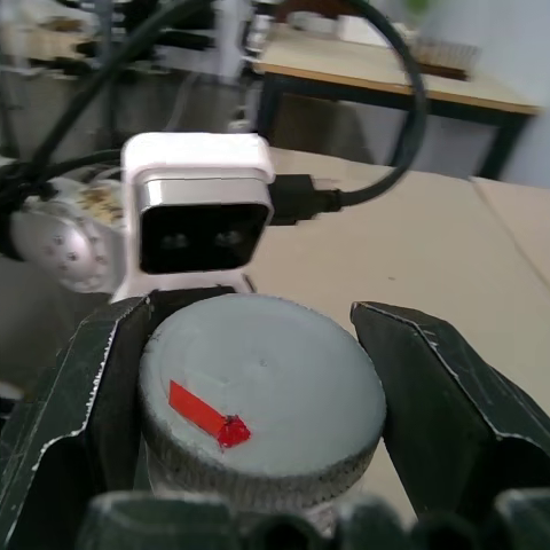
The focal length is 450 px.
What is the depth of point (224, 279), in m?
0.18
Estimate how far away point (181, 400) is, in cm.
7.6
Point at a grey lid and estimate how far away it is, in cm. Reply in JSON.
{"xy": [262, 358], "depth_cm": 8.5}
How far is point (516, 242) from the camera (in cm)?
53.3
